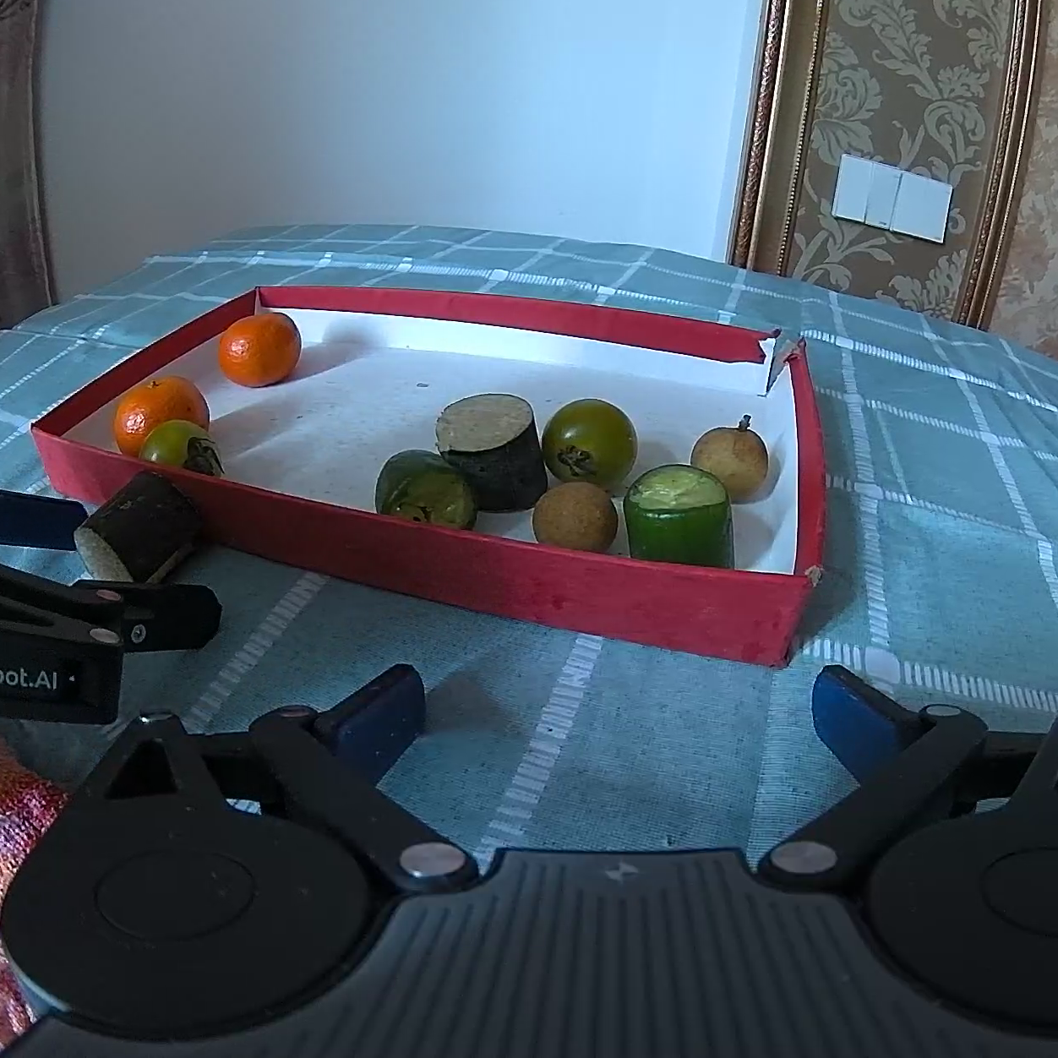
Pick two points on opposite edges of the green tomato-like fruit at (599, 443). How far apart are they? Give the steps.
True size ≈ 3.3 cm
Edges: (544, 433), (636, 450)
Size in pixels = √((636 − 544)² + (450 − 433)²) = 94 px
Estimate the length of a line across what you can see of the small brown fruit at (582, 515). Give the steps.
True size ≈ 2.6 cm
Edges: (533, 511), (617, 519)
Size in pixels = √((617 − 533)² + (519 − 511)²) = 84 px
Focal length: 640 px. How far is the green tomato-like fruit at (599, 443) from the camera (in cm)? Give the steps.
Distance = focal length × true size ÷ size in pixels = 640 × 3.3 ÷ 94 = 22.5 cm
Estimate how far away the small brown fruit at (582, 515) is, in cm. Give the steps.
Distance = focal length × true size ÷ size in pixels = 640 × 2.6 ÷ 84 = 19.8 cm
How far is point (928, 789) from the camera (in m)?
0.066
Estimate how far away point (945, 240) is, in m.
0.738
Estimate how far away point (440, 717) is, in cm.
15.2
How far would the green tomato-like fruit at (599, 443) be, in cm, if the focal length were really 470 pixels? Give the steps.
Distance = focal length × true size ÷ size in pixels = 470 × 3.3 ÷ 94 = 16.5 cm
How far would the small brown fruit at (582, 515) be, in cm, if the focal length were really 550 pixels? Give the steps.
Distance = focal length × true size ÷ size in pixels = 550 × 2.6 ÷ 84 = 17.0 cm
